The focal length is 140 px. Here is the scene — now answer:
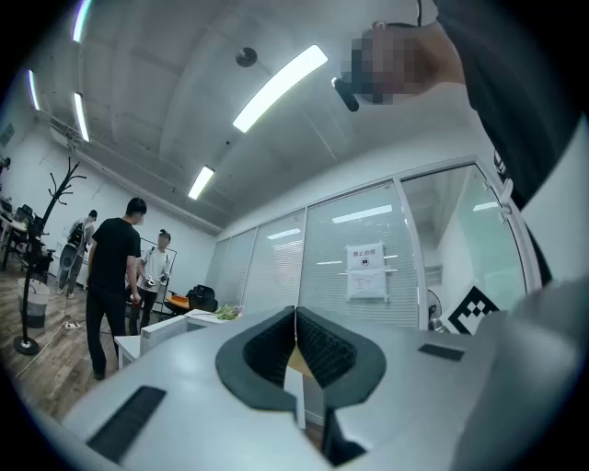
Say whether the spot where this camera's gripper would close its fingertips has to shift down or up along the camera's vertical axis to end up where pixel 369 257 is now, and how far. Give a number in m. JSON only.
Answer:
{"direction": "down", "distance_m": 0.153}

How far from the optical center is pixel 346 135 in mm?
2091

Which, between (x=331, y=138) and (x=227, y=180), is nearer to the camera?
(x=331, y=138)

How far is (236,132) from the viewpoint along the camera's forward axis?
233.2cm

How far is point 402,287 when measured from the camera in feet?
3.20

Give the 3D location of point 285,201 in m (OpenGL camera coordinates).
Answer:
(-0.163, 0.648, -2.515)

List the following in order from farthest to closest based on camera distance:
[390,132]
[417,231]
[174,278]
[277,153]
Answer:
[174,278] → [277,153] → [390,132] → [417,231]

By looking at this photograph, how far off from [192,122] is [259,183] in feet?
7.18

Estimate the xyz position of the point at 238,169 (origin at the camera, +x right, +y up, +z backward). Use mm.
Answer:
(-1422, 1695, -3209)

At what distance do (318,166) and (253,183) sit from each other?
79.78 inches

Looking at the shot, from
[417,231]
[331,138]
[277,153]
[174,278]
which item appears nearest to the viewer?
[417,231]

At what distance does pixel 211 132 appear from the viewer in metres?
2.31

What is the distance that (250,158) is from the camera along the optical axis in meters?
2.89

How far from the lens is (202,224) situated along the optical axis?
407.1 centimetres

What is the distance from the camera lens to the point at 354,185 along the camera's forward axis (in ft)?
5.50

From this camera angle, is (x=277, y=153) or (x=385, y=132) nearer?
(x=385, y=132)

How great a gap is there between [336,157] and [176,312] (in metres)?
4.98

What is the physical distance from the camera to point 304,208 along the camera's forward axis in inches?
82.44

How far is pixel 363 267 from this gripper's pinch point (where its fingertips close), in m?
1.34

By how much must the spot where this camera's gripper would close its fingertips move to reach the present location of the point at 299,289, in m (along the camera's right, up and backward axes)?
(0.052, -0.599, -1.518)

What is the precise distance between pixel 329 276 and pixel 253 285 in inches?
55.32

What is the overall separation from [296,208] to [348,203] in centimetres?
84.2

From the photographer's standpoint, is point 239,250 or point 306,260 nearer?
point 306,260

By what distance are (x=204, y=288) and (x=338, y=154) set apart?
126.42 inches

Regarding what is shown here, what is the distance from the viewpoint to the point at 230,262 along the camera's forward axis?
3.14 m

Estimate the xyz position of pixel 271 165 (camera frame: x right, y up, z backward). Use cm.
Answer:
(-52.2, 164.0, -298.0)

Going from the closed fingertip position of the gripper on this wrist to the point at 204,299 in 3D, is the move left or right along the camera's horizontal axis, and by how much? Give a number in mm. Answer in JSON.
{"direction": "left", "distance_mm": 1509}
